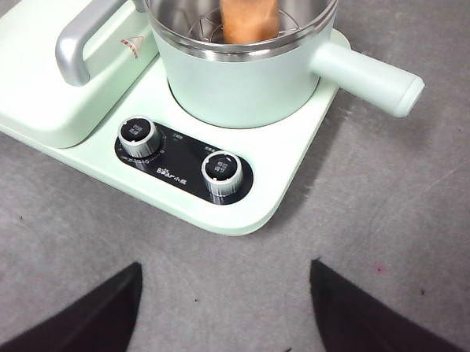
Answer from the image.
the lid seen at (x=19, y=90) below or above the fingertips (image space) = above
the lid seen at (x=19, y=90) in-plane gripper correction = 19.0 centimeters to the left, 3.6 centimeters up
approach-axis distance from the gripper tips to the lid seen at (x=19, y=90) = 23.7 centimeters
